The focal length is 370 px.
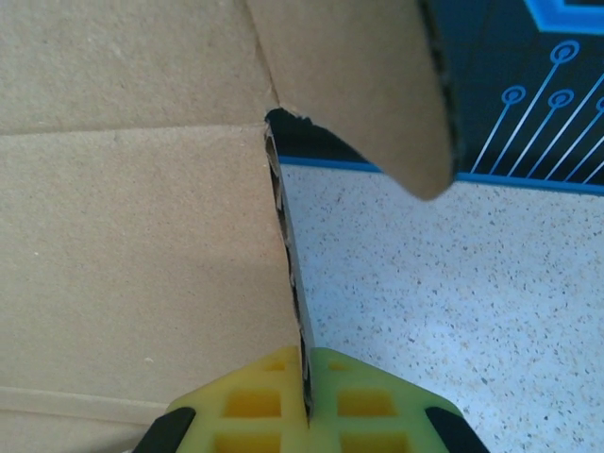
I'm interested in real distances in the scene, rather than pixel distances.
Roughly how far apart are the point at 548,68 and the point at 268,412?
322 millimetres

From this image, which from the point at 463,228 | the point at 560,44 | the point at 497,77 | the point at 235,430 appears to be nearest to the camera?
the point at 235,430

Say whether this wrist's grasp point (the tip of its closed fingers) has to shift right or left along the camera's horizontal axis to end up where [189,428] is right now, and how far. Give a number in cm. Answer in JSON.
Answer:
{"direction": "left", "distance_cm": 1.9}

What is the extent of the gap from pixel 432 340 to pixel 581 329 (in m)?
0.12

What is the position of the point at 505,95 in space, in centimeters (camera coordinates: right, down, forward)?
(16.6, -11.0, 30.0)

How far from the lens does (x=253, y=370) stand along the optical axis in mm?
78

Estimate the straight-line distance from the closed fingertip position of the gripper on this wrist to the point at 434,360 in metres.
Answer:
0.22

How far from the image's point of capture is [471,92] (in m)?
0.30

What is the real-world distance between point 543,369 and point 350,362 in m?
0.27

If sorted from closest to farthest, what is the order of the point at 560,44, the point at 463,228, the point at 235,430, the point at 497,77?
the point at 235,430, the point at 560,44, the point at 497,77, the point at 463,228

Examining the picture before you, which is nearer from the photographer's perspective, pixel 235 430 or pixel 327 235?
pixel 235 430

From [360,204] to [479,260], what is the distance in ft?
0.38

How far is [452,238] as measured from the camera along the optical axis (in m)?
0.33

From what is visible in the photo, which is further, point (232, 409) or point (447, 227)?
point (447, 227)

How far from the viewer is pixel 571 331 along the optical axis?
28.5 cm

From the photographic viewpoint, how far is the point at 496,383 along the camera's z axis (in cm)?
26.8

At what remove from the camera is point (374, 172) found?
37.6cm

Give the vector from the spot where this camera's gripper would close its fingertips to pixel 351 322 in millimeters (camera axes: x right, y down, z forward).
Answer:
(37, 39, 201)

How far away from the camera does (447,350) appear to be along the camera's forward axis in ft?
0.92

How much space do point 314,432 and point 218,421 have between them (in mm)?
16

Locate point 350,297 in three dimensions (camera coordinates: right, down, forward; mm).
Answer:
(39, 55, 304)

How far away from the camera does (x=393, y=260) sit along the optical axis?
0.32 m

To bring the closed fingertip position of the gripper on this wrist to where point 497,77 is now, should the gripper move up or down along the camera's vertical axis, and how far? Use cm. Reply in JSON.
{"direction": "up", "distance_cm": 15.5}

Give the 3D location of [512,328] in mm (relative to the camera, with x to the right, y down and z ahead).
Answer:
(165, 77, 288)

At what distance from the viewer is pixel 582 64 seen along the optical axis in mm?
269

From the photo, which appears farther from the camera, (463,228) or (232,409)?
(463,228)

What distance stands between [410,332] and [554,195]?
0.20 metres
